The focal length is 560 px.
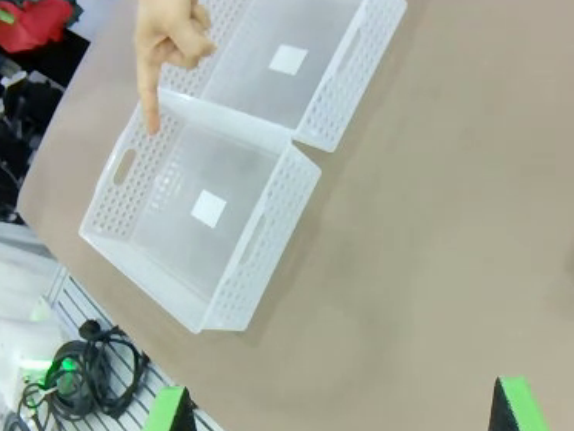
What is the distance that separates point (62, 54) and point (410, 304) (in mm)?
1883

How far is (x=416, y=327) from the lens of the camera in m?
0.476

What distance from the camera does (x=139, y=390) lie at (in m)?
0.875

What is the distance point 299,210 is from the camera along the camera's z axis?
58.2 cm

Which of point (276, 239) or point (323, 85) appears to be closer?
point (323, 85)

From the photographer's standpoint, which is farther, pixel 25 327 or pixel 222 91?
pixel 25 327

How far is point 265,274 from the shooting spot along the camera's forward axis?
580 millimetres

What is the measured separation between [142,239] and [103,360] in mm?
319

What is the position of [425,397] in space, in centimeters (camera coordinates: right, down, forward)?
(11.7, 15.6, 45.0)

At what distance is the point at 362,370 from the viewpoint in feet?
1.625

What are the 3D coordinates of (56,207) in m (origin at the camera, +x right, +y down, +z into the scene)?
(-0.408, -0.017, 0.933)

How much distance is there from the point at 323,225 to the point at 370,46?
0.635ft

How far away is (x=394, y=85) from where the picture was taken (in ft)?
1.866

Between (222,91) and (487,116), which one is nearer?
(487,116)

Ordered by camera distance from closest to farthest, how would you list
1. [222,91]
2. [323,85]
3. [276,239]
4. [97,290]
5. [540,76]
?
[540,76] → [323,85] → [276,239] → [222,91] → [97,290]

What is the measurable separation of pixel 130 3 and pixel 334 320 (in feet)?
2.583

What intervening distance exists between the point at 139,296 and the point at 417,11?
0.495 metres

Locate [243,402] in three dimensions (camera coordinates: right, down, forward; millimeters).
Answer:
(-47, 196, 565)

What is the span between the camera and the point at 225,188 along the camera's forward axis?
673 mm

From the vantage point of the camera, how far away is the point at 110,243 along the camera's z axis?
709 millimetres

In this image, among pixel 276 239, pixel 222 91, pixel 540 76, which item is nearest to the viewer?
pixel 540 76

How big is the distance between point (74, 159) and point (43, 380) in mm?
414

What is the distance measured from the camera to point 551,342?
39.9 centimetres
